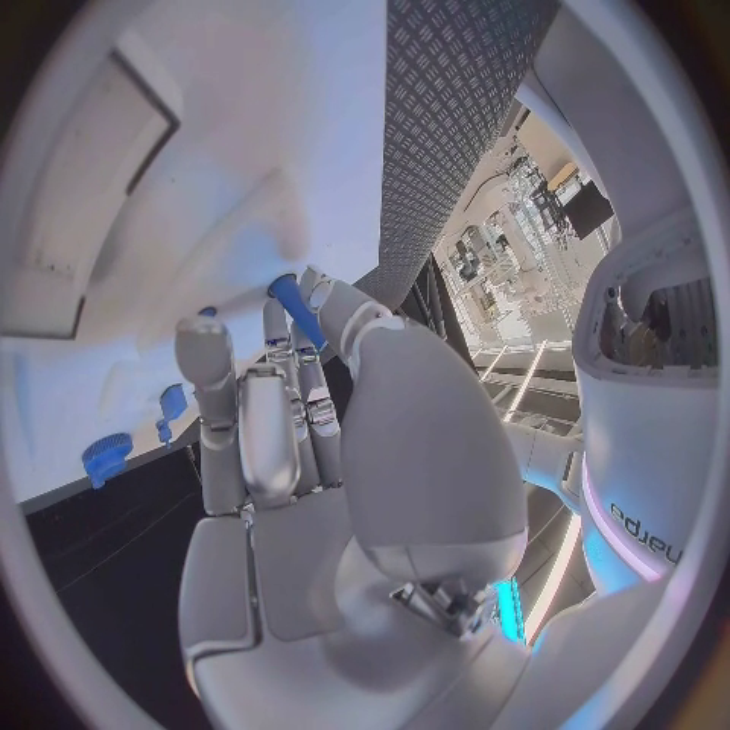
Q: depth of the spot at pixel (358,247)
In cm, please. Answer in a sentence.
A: Measured from the camera, the spot at pixel (358,247) is 16 cm away.
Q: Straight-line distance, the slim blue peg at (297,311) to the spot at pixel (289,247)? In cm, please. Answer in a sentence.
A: A straight line from the slim blue peg at (297,311) to the spot at pixel (289,247) would be 3 cm long.
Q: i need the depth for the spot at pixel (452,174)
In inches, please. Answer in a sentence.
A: Measured from the camera, the spot at pixel (452,174) is 5 in away.
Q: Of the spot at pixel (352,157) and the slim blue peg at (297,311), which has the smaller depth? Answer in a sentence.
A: Of the slim blue peg at (297,311) and the spot at pixel (352,157), the one nearer the lens is the spot at pixel (352,157).
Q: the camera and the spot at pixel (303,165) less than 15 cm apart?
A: yes
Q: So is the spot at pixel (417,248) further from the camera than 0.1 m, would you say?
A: yes
